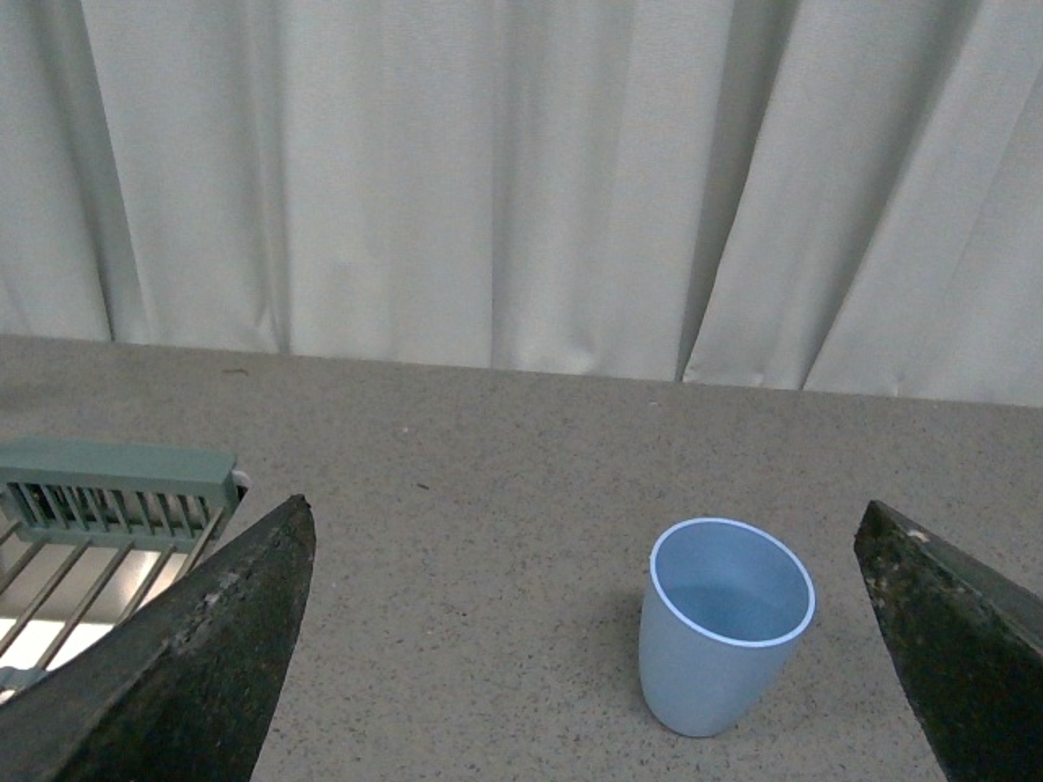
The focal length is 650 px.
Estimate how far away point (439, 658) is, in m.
0.383
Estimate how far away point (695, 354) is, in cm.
64.1
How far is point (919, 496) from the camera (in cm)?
54.3
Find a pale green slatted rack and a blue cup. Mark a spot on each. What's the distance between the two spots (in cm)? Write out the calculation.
Pale green slatted rack: at (124, 497), depth ≈ 48.1 cm
Blue cup: at (729, 595), depth ≈ 36.3 cm
Offset in the image plane ≈ 41.4 cm
Depth offset = 48.1 - 36.3 = 11.8 cm
Total distance = √(offset in the image plane² + depth offset²) = √(41.4² + 11.8²) = 43.0 cm
